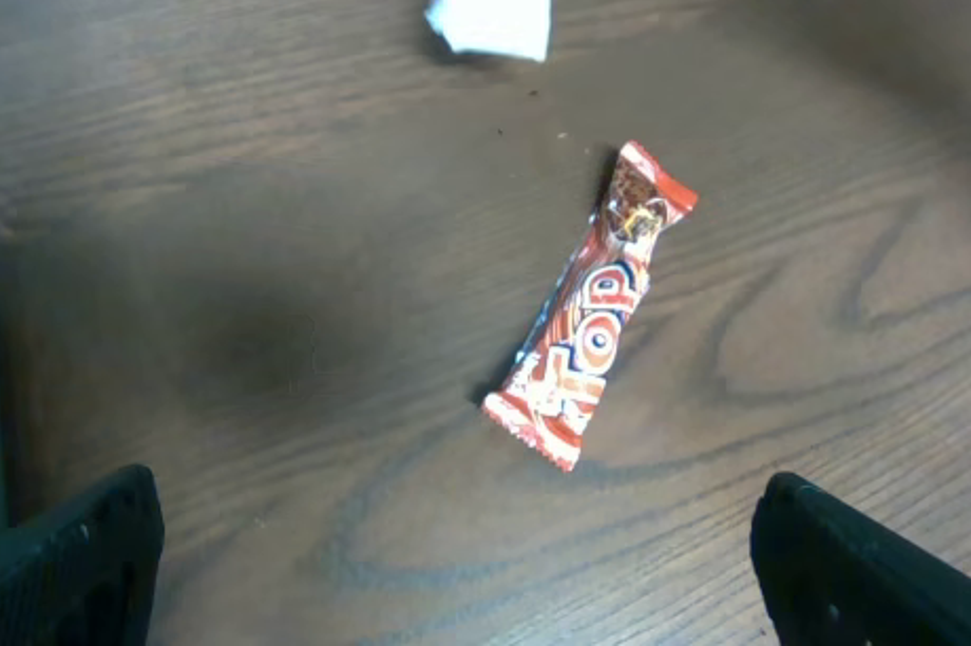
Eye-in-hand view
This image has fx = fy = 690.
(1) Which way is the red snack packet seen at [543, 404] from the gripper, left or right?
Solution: Right.
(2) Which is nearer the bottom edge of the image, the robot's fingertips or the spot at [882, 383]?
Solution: The robot's fingertips.
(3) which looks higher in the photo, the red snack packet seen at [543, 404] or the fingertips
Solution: The red snack packet seen at [543, 404].
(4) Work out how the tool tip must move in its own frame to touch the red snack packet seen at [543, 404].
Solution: Right: 4.1 cm, down: 13.9 cm, forward: 20.5 cm.
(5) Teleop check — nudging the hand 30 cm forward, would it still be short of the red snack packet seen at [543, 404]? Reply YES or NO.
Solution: NO.
